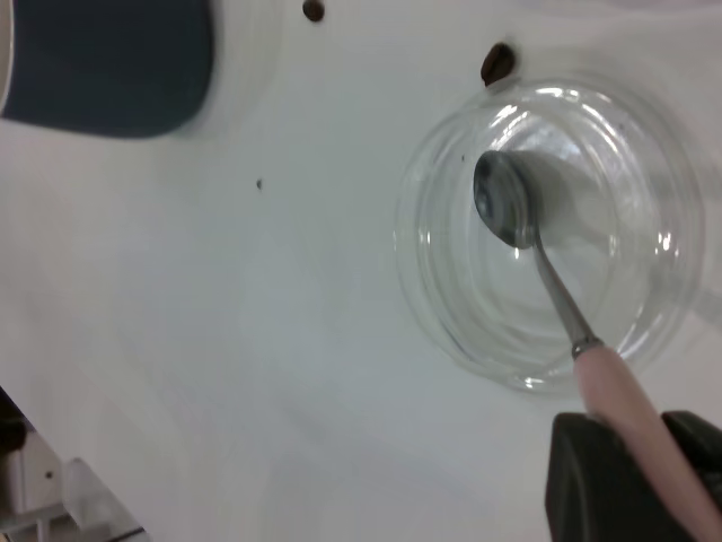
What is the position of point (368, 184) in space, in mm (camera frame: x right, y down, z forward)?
(5, -35, 260)

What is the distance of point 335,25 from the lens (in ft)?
0.88

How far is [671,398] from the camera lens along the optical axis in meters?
0.18

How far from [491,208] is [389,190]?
5.7cm

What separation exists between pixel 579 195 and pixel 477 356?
2.49 inches

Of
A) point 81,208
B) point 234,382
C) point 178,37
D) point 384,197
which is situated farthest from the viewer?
point 81,208

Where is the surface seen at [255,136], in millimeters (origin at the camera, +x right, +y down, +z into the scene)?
(-46, -65, 316)

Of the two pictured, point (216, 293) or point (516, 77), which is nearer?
point (516, 77)

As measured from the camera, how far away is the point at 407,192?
245 millimetres

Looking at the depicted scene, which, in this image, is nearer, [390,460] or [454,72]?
[454,72]

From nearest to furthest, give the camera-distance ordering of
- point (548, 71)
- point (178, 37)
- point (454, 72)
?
1. point (548, 71)
2. point (454, 72)
3. point (178, 37)

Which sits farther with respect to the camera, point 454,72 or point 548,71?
point 454,72

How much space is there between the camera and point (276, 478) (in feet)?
1.07

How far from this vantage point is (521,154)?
207 millimetres

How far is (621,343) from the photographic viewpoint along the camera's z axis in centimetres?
18.8

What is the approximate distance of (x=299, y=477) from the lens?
313 millimetres

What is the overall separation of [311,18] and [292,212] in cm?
7.9

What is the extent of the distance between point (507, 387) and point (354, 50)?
0.448ft

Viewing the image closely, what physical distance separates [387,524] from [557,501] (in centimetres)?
15.9

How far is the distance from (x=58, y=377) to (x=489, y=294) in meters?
0.46

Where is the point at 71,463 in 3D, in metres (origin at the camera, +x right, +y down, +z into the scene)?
(-0.233, 0.154, 0.571)

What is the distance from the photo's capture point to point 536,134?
0.20m

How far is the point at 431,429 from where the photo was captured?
0.25 metres
